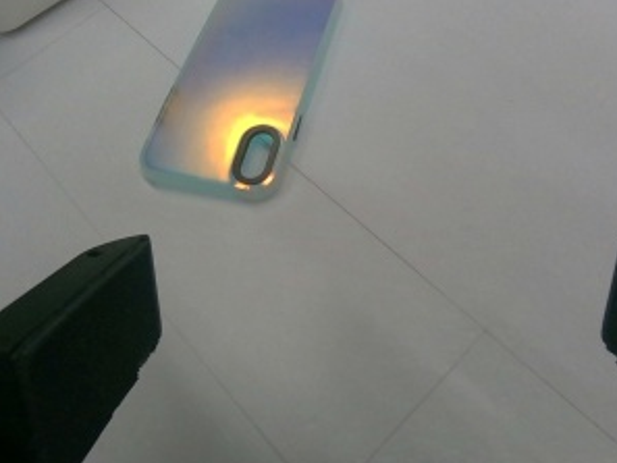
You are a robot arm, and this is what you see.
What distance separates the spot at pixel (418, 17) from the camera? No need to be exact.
26 centimeters

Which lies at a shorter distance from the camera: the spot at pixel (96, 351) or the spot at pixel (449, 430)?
the spot at pixel (96, 351)

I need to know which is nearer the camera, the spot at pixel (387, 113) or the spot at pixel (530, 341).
the spot at pixel (530, 341)

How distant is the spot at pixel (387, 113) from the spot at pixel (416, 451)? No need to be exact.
16 centimeters

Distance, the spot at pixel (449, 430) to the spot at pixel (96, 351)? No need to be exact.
14 centimeters

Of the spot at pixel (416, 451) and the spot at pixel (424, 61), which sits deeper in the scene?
the spot at pixel (424, 61)

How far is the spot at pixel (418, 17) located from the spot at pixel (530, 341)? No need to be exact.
19 centimeters

